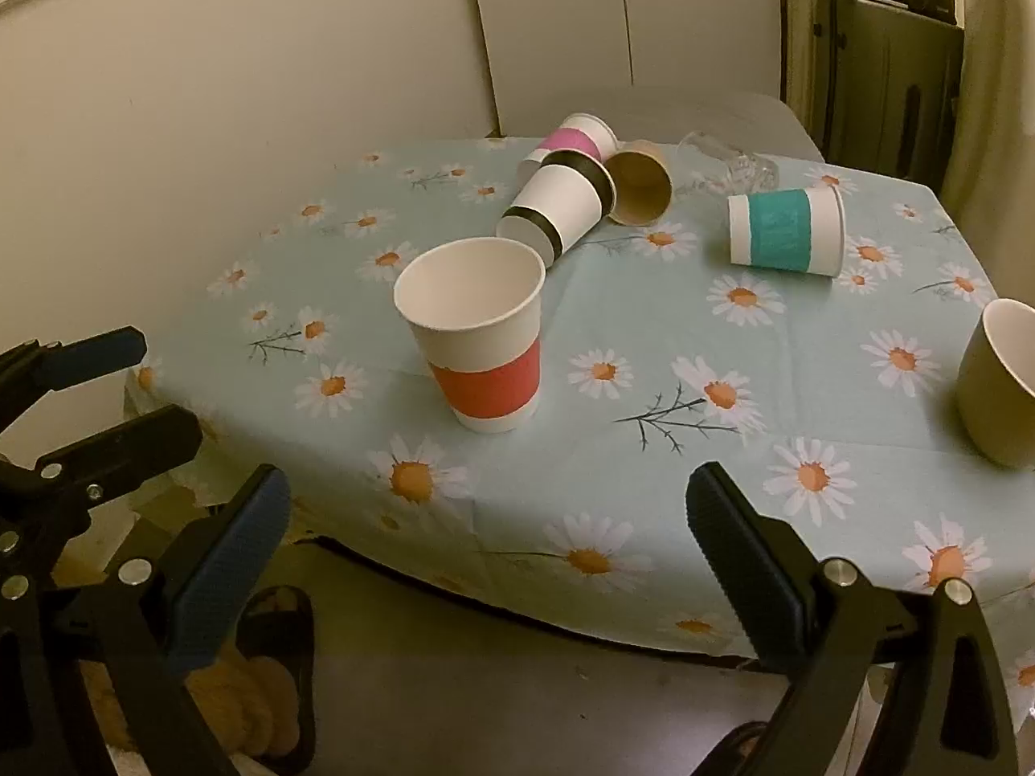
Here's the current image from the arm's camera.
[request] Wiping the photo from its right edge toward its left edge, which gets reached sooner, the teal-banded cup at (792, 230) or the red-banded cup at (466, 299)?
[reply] the teal-banded cup
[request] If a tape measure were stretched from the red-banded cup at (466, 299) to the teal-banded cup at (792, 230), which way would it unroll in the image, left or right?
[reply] right
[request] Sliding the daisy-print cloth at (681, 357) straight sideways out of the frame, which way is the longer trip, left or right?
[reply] left
